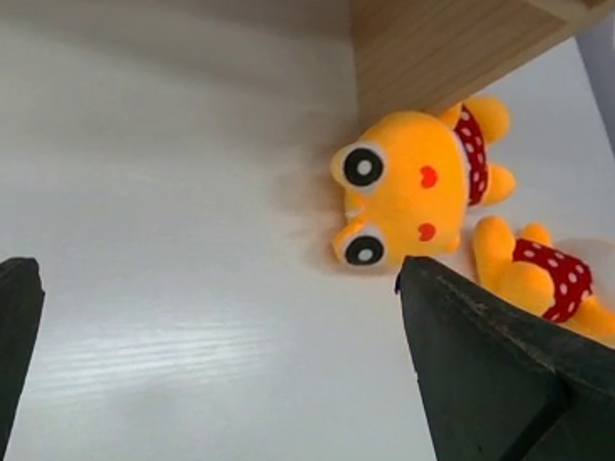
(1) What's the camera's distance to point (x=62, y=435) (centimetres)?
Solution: About 36 centimetres
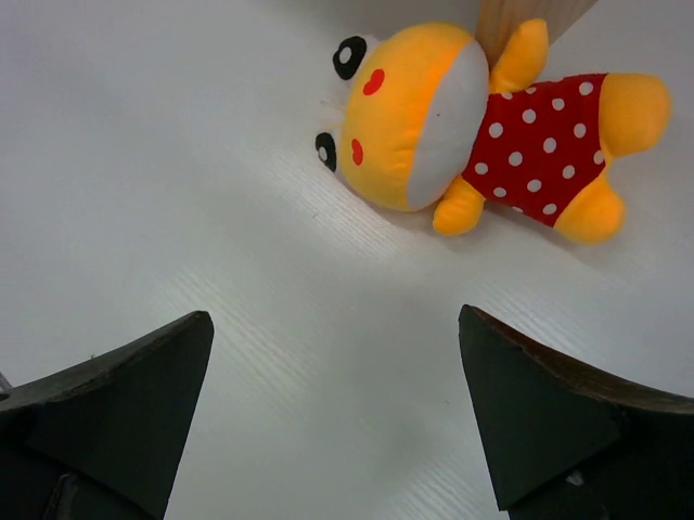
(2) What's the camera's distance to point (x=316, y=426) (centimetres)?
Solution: About 31 centimetres
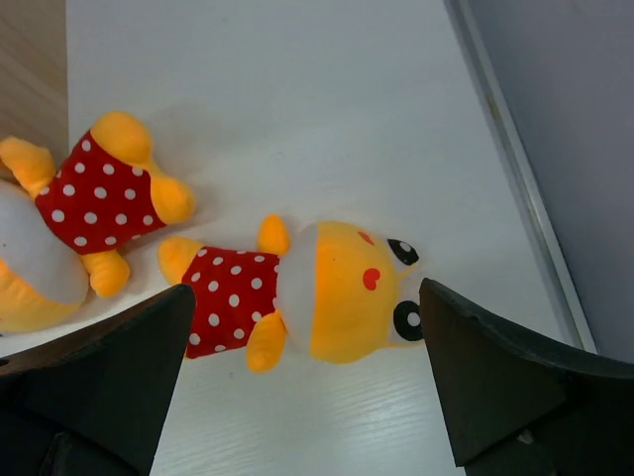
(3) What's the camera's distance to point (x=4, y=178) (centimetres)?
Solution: About 27 centimetres
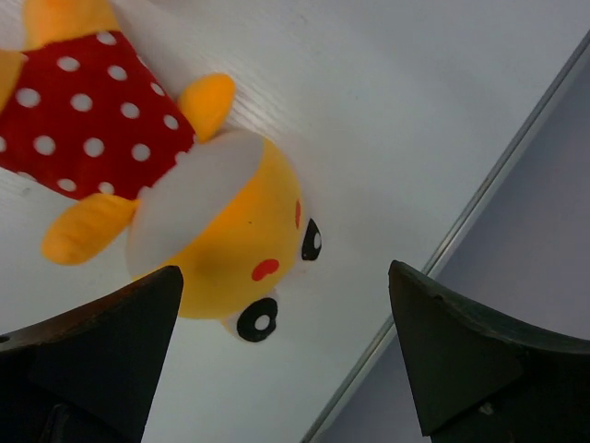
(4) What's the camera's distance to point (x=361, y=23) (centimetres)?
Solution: About 23 centimetres
